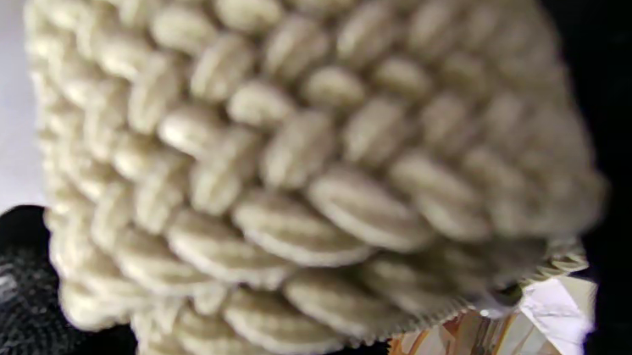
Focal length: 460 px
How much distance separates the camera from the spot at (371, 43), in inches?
I'd say 2.6 inches.

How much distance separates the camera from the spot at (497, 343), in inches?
I'd say 38.8 inches.

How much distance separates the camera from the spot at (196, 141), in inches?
I'd say 2.5 inches.

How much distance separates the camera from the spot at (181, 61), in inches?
I'd say 2.5 inches.

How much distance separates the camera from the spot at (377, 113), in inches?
I'd say 2.6 inches.

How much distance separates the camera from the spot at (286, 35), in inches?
I'd say 2.5 inches.

